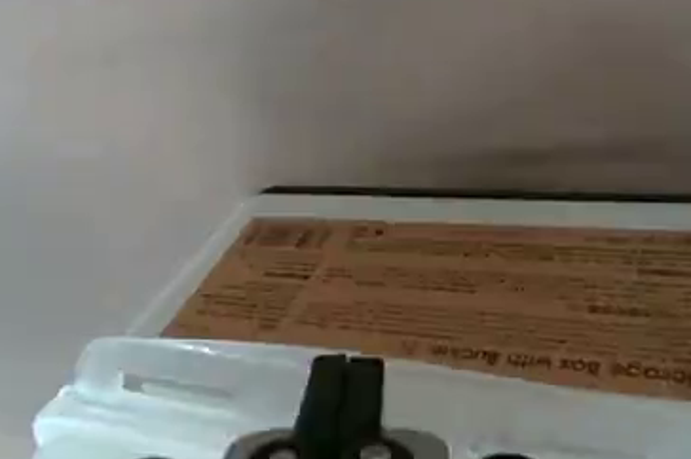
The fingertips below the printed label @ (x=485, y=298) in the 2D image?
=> Yes.
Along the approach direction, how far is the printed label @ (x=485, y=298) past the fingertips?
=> 4.4 centimeters from the fingertips.
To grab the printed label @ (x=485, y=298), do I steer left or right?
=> Easy: right.
